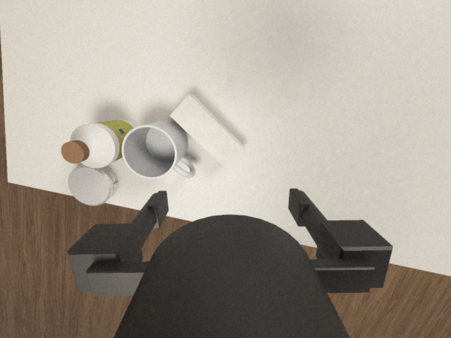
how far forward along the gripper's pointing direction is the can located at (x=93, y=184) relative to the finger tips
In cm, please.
About 25.5 centimetres.
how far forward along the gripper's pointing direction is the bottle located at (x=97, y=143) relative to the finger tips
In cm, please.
About 17.0 centimetres.
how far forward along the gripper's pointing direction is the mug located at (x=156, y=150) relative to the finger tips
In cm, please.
About 28.6 centimetres.
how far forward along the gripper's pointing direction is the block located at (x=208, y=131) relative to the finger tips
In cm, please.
About 23.9 centimetres.
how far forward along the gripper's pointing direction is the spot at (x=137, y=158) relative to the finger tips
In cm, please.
About 22.8 centimetres.
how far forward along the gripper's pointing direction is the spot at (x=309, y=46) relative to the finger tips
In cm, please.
About 29.1 centimetres.
